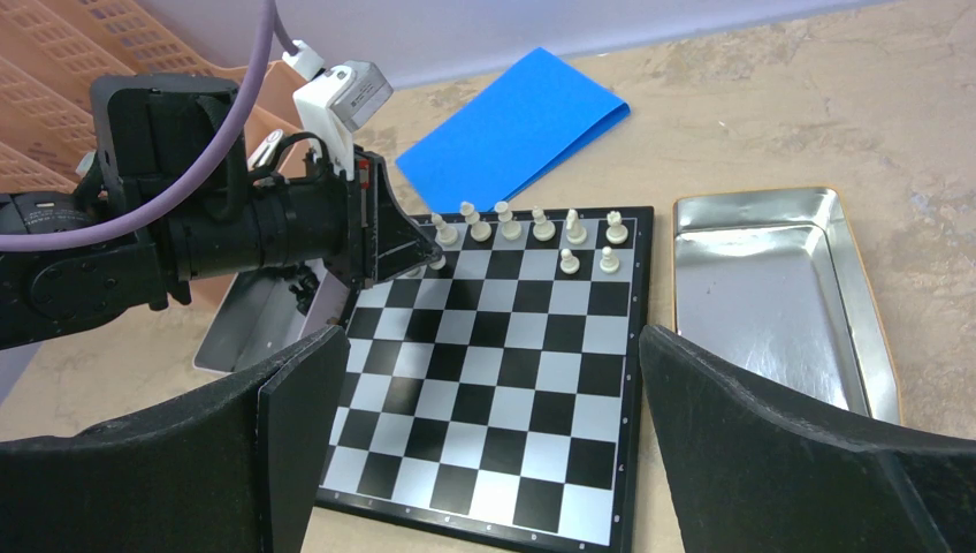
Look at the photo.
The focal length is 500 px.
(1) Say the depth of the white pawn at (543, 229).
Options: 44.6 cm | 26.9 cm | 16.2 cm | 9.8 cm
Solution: 44.6 cm
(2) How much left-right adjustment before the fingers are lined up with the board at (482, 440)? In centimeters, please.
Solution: Left by 0.9 cm
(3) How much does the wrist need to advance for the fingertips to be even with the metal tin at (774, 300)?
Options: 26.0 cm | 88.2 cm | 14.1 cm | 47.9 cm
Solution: 14.1 cm
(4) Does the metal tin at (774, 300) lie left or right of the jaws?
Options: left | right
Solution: right
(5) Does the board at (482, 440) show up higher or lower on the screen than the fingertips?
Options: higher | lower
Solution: lower
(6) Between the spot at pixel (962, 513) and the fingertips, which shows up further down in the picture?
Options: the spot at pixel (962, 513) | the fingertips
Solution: the spot at pixel (962, 513)
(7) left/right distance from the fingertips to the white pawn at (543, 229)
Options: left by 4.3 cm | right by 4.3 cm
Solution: right by 4.3 cm
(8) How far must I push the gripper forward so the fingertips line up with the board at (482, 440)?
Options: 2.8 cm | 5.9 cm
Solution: 5.9 cm
